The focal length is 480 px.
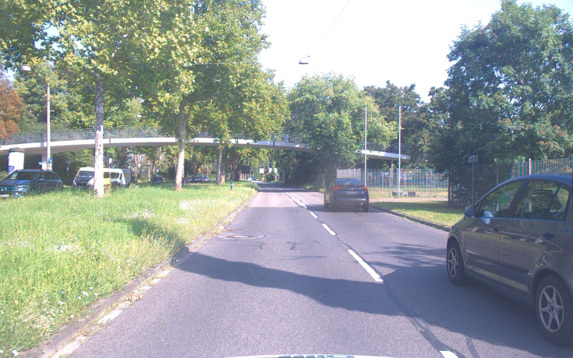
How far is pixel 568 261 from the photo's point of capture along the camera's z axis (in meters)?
4.39

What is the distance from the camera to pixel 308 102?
167 feet

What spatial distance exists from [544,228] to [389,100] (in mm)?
66311

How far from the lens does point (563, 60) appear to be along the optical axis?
1839 cm

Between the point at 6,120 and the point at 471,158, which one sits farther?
the point at 6,120

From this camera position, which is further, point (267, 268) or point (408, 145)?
point (408, 145)

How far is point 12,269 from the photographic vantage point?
4.88 meters

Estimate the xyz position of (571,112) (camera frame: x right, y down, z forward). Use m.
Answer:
(11.58, -2.49, 19.87)

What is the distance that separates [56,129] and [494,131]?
2239 inches

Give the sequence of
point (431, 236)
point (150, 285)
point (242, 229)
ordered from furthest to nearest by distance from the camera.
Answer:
point (242, 229), point (431, 236), point (150, 285)

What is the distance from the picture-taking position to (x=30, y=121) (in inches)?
2579

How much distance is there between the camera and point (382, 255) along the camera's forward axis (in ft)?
31.1

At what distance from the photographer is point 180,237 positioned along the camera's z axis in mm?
9809

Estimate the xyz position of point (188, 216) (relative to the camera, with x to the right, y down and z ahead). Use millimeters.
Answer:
(-2980, 1102, 13938)

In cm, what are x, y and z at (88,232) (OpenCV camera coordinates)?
(-343, 91, 816)

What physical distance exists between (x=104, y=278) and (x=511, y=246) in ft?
15.7

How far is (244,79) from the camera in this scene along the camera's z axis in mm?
30866

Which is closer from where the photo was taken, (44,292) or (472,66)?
(44,292)

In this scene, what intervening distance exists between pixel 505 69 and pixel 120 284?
1696cm

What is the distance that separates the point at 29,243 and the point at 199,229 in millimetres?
5474

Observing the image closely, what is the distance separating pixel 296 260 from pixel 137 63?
559 inches

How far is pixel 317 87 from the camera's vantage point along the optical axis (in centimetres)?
5311

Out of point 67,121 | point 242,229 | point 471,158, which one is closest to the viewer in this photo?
point 242,229
